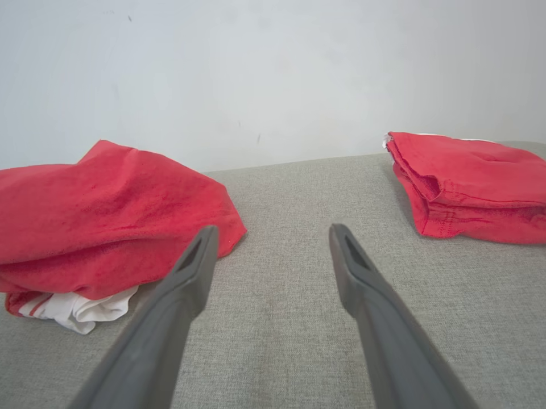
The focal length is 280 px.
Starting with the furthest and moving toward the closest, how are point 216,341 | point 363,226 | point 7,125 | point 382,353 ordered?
point 7,125 → point 363,226 → point 216,341 → point 382,353

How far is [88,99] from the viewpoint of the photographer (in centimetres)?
59.8

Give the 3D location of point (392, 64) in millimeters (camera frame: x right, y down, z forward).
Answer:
(214, -250, 503)

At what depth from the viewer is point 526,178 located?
0.721 ft

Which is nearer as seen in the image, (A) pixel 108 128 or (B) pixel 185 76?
(B) pixel 185 76

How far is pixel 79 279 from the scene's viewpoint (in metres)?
0.20

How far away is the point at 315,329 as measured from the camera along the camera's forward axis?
178 mm

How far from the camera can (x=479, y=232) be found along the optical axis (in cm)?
21.3

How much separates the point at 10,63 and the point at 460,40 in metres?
0.86

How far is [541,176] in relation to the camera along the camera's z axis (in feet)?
0.72

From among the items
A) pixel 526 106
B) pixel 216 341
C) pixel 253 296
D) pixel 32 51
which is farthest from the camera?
pixel 32 51

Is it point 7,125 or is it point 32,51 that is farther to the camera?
point 7,125

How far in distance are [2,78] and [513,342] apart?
35.85 inches

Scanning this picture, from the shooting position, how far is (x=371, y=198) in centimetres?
29.5

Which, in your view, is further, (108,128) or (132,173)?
(108,128)

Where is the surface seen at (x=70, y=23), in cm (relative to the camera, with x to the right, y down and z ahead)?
(-37.5, -33.8, 53.6)

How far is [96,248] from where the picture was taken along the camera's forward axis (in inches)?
8.01

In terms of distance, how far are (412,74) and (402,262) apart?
43.3 cm

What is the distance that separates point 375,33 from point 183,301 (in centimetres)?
55.4

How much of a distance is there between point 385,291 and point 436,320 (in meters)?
0.13

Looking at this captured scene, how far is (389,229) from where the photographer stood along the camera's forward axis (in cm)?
24.6

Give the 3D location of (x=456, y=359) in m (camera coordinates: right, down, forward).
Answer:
(0.106, 0.090, 0.147)

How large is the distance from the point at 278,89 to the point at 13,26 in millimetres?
530
